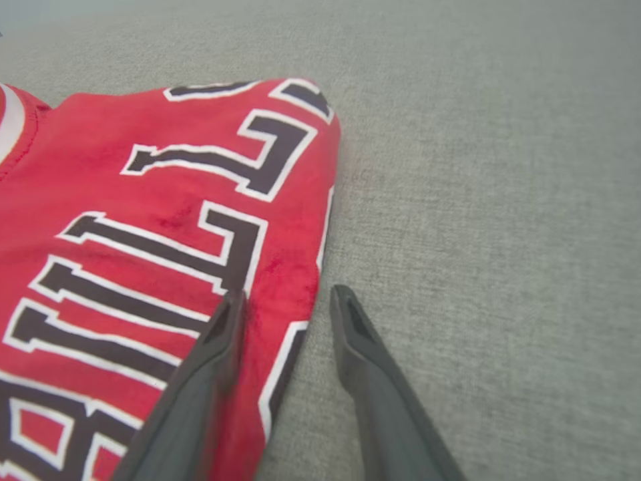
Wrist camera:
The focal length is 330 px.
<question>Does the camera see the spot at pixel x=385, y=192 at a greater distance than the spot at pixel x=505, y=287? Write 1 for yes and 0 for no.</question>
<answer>1</answer>
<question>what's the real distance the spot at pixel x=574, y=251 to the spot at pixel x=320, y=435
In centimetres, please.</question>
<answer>~8.5 centimeters</answer>
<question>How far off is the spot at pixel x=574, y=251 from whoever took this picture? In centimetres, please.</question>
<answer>~9.7 centimeters</answer>
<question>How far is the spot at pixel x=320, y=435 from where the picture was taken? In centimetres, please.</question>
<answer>~7.8 centimeters</answer>
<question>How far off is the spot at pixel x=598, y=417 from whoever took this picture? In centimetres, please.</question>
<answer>~7.4 centimeters</answer>
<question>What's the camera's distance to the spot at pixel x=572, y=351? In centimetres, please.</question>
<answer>~8.2 centimeters</answer>
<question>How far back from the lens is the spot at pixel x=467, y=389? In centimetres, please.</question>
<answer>~8.0 centimeters</answer>
